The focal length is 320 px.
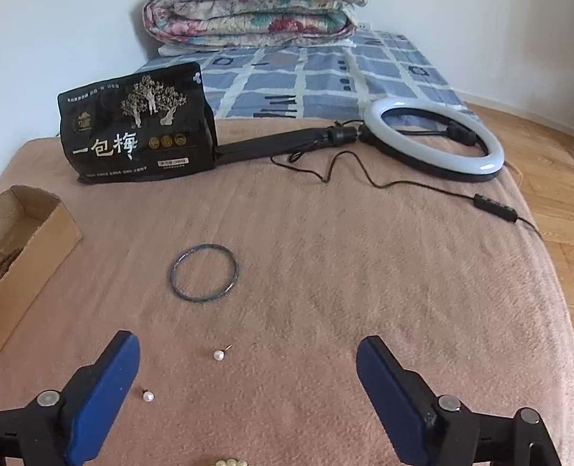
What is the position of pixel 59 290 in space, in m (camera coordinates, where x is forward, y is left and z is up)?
(0.292, 0.258, -0.064)

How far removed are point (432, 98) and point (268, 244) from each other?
1.964 ft

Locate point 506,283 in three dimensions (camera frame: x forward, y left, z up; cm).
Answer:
(28.7, -24.5, -5.1)

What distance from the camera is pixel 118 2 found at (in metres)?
0.752

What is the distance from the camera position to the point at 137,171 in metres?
0.426

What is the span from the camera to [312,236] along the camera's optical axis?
0.343 m

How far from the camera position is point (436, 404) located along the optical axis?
73 mm

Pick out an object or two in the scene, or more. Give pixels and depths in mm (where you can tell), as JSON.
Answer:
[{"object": "cardboard box", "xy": [45, 244], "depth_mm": 287}, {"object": "dark blue bangle", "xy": [203, 272]}]

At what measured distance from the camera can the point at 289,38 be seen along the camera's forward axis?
0.934 metres

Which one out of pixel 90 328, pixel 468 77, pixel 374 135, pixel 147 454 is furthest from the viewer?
pixel 468 77

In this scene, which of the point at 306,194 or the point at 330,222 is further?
the point at 306,194

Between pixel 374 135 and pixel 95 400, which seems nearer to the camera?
pixel 95 400

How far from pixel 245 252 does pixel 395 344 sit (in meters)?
0.174

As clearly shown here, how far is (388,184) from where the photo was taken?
0.399m

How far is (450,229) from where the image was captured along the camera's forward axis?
13.58 inches

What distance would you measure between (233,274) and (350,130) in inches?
11.51

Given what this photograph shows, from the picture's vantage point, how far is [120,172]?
42.2 centimetres

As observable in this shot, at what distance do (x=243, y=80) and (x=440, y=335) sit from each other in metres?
0.699
